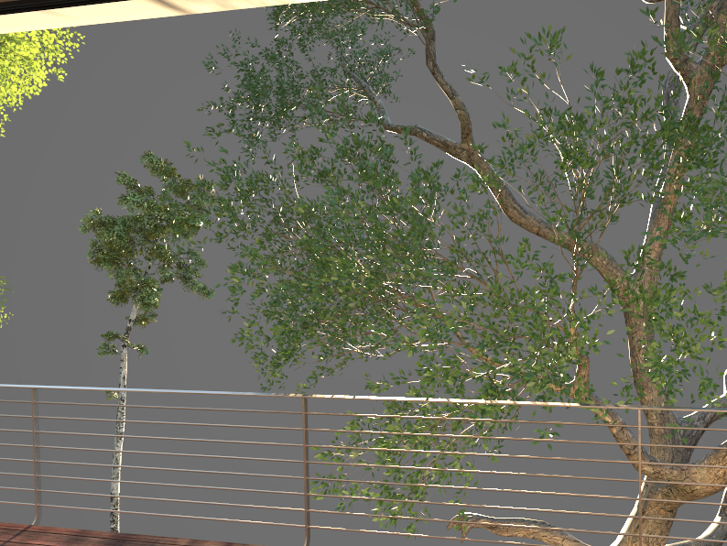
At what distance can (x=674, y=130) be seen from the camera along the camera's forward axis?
6.55 metres

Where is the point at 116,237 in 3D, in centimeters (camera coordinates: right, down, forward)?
(-666, -95, 2297)

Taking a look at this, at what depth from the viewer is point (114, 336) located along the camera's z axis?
889 inches

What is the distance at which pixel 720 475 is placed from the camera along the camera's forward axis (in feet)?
31.3

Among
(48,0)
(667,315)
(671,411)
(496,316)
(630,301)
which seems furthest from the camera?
(671,411)

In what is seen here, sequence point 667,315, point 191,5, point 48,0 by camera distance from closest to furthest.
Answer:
point 48,0 < point 191,5 < point 667,315

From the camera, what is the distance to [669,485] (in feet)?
33.8

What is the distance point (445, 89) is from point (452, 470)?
7.51 meters

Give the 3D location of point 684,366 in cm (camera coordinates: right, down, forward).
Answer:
(253, 74, 615)

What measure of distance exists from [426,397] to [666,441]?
5835 mm

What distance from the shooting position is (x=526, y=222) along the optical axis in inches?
442

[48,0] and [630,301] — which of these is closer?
[48,0]

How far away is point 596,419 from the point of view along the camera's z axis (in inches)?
250

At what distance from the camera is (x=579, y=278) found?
7.97 metres

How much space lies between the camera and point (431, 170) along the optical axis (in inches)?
354

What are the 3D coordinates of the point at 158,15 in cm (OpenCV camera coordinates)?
(-95, -122, 397)

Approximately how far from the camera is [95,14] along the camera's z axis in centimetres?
384

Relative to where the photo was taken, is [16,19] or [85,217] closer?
[16,19]

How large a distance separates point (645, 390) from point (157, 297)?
14120mm

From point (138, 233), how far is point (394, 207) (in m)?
16.4

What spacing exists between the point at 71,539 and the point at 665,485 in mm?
8287

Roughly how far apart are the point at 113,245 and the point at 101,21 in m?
20.4

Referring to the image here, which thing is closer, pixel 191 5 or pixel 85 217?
pixel 191 5
